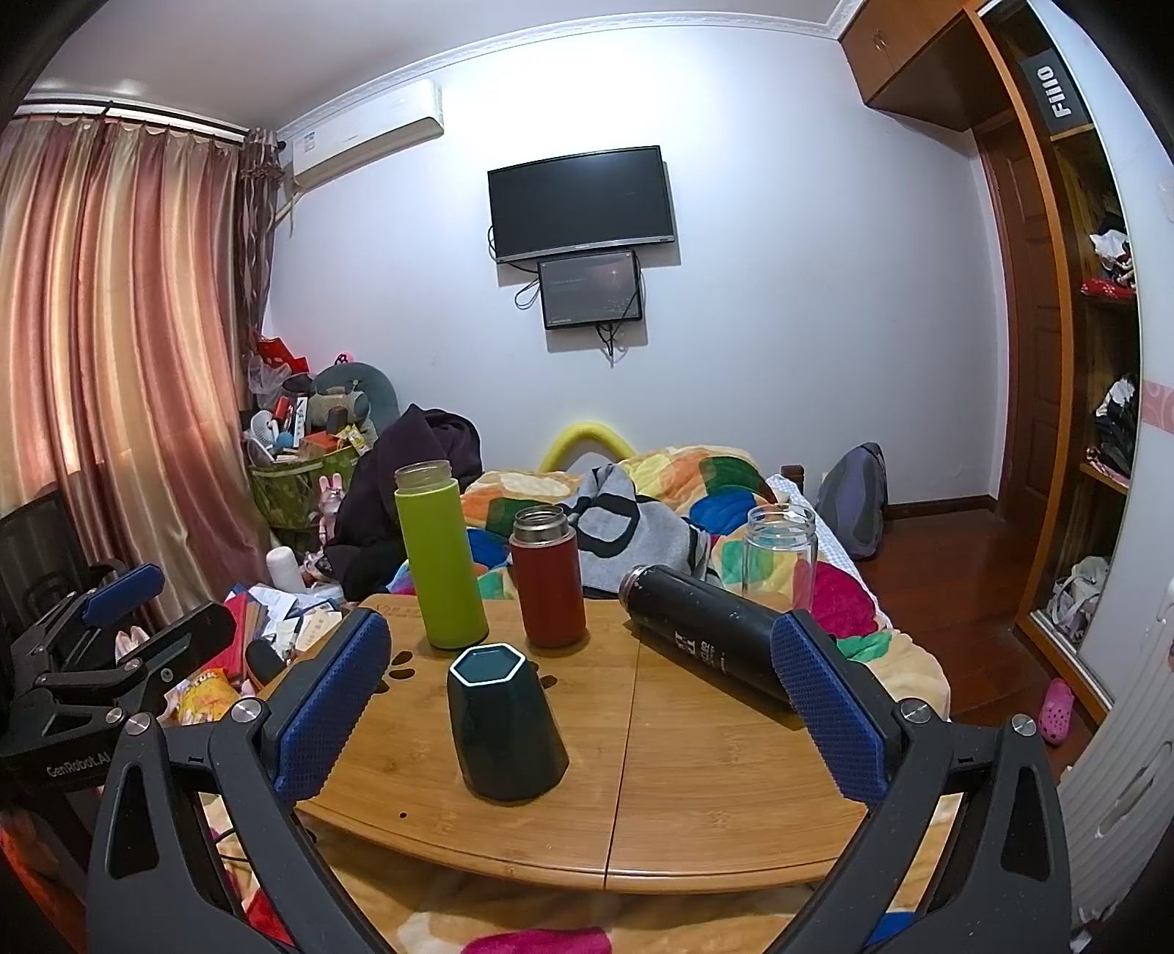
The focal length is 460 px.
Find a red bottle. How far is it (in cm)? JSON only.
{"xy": [544, 548], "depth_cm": 38.6}
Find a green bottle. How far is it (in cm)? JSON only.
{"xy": [430, 514], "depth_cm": 39.1}
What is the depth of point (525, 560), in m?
0.394
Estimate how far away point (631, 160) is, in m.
1.483
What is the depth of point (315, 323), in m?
1.951
